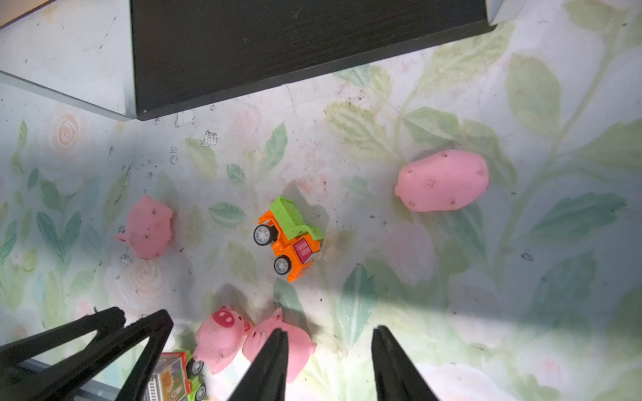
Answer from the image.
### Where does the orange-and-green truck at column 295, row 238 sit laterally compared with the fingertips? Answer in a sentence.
The left-right offset of the orange-and-green truck at column 295, row 238 with respect to the end effector is 1.9 centimeters left.

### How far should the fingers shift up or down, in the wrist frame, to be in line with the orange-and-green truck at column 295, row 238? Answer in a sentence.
To bring the jaws onto the orange-and-green truck at column 295, row 238 vertically in the wrist view, the gripper should travel 0.4 centimeters up.

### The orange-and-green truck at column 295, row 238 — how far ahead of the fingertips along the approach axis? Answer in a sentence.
To be level with the orange-and-green truck at column 295, row 238, the gripper must still advance 6.2 centimeters.

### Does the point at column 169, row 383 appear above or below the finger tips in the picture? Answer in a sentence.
The point at column 169, row 383 appears below the finger tips in the picture.

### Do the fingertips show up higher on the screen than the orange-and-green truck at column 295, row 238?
No.

